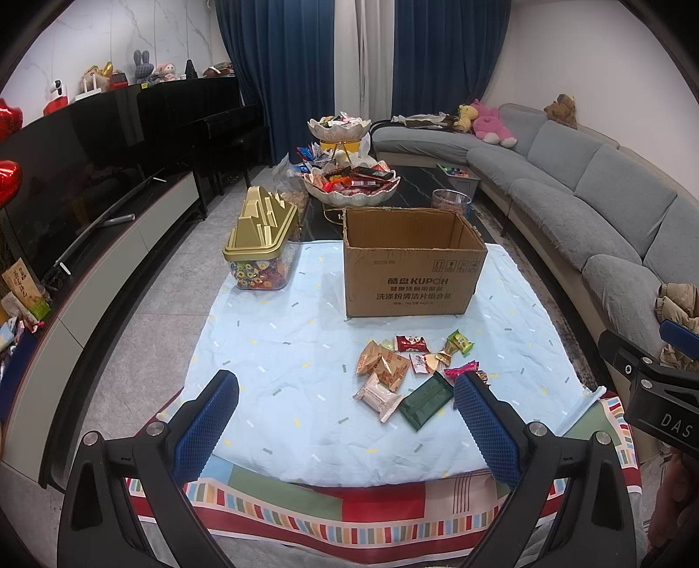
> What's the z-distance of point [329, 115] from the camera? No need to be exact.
2227 mm
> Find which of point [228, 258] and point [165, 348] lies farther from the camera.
point [165, 348]
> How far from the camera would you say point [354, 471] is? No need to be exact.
300 mm
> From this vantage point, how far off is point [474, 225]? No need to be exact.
765 mm
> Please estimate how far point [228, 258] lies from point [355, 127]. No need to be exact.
506 mm
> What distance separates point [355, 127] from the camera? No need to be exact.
655 mm
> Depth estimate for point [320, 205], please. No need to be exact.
855 mm
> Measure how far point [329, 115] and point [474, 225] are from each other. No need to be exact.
2225 mm
